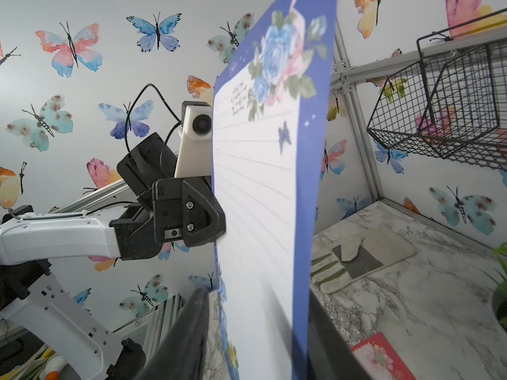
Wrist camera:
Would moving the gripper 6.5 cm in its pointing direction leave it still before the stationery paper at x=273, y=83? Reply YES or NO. NO
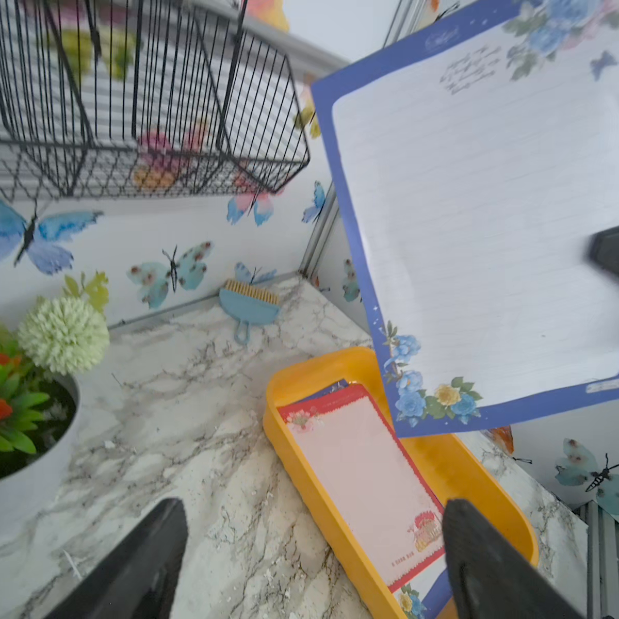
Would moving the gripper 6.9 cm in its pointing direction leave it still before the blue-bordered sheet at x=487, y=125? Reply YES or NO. YES
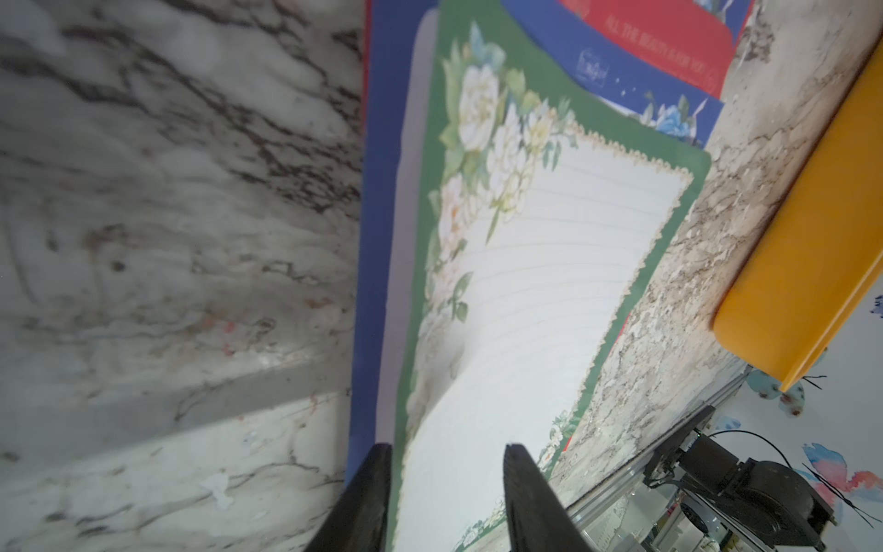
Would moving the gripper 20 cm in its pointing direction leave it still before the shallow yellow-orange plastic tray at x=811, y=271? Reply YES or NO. NO
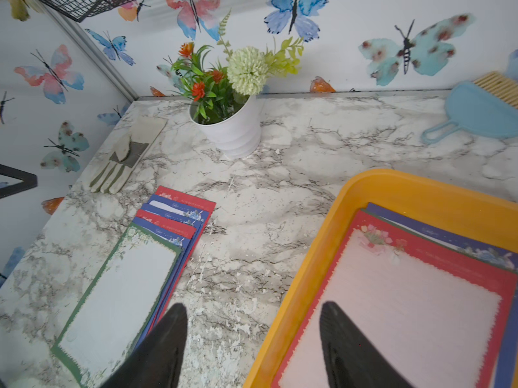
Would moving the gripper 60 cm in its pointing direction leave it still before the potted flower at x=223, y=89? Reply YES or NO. NO
